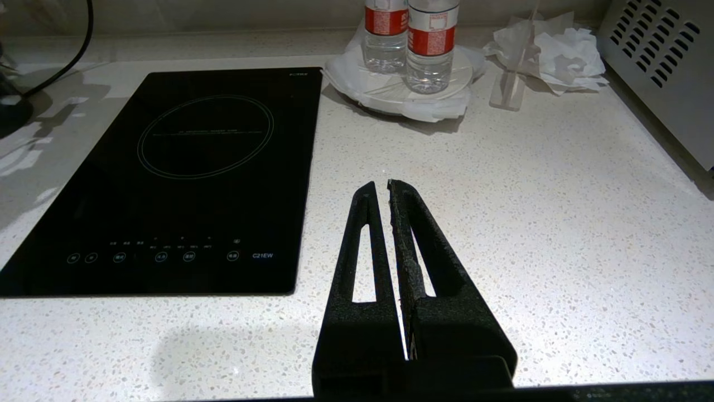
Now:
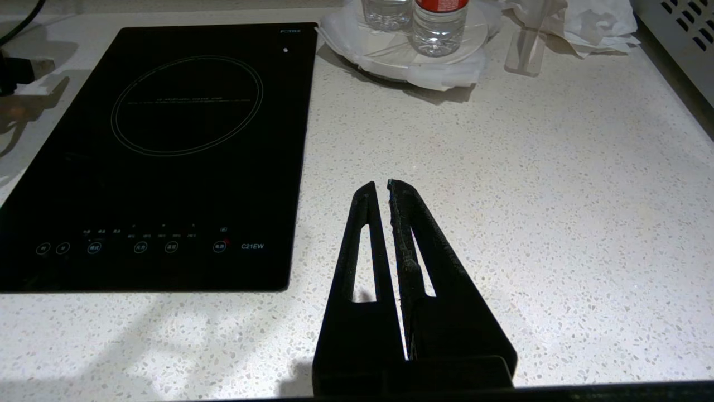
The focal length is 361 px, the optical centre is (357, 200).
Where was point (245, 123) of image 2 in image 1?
[257, 151]
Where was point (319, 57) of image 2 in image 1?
[323, 95]
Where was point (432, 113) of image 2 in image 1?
[425, 142]
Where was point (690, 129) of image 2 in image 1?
[657, 154]
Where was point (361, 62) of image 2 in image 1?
[361, 99]
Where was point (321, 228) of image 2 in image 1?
[325, 240]
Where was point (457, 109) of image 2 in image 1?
[447, 139]
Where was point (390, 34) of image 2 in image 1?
[387, 75]
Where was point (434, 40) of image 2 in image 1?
[425, 80]
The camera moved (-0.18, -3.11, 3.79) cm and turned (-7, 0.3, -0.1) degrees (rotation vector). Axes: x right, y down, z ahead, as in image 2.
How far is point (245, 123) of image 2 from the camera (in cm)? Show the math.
Match in image 1: (257, 151)
Lens distortion: small
Corrected for the turn = (257, 151) rotated by (7, -0.3, 0.1) degrees = (253, 105)
Disparity in y = 105 - 123 = -18 px
Pixels from centre = 105 - 200 = -95 px
Depth = (focal length * move down - pixels from centre * move ahead) / disparity = (361 * (-3.11) - (-95) * 3.79) / (-18) = (-1122.71 - (-360.05)) / (-18) = -762.66 / (-18) = 42.4 cm
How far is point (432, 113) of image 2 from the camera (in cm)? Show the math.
Match in image 1: (425, 142)
Lens distortion: small
Corrected for the turn = (425, 142) rotated by (7, -0.3, 0.1) degrees = (425, 96)
Disparity in y = 96 - 113 = -17 px
Pixels from centre = 96 - 200 = -104 px
Depth = (focal length * move down - pixels from centre * move ahead) / disparity = (361 * (-3.11) - (-104) * 3.79) / (-17) = (-1122.71 - (-394.16)) / (-17) = -728.55 / (-17) = 42.9 cm
